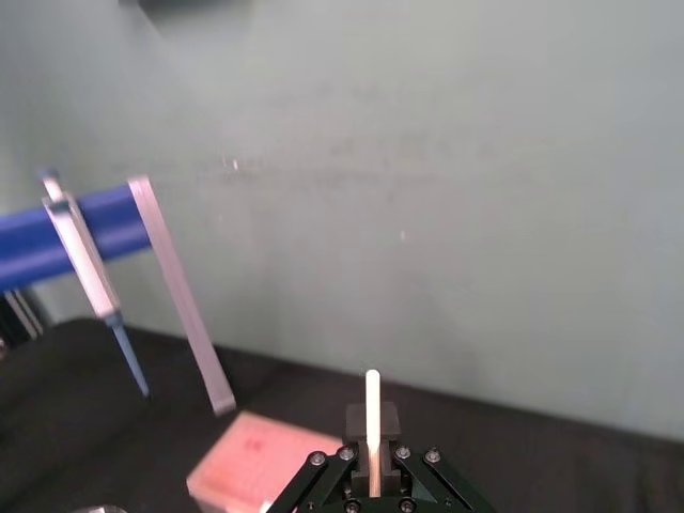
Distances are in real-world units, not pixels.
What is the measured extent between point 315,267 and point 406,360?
0.876ft

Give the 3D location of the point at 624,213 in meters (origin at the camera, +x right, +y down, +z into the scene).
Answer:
(0.373, -0.067, 0.559)

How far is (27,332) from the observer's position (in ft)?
4.67

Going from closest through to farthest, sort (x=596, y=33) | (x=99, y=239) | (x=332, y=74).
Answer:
(x=99, y=239) → (x=596, y=33) → (x=332, y=74)

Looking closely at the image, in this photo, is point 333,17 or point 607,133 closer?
point 607,133

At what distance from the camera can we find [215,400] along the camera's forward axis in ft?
1.62

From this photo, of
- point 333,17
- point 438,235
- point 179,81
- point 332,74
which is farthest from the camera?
point 179,81

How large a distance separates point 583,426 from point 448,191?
0.37m

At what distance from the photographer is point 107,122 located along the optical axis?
2.928 feet

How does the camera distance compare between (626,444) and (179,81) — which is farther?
(179,81)

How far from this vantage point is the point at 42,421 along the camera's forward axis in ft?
1.77

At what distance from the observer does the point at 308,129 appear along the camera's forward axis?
70.0cm

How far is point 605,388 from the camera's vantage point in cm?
70.1

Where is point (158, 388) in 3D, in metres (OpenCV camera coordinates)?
(-0.251, 0.168, 0.560)

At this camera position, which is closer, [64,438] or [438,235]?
[64,438]

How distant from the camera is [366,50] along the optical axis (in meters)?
0.60

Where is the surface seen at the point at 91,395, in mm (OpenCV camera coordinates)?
(-347, 181, 569)

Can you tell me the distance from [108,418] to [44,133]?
0.82 m

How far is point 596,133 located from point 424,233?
281 mm

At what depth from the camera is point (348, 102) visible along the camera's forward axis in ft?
2.12

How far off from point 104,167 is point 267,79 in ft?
1.72

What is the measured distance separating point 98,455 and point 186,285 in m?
0.22

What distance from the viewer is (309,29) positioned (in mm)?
618
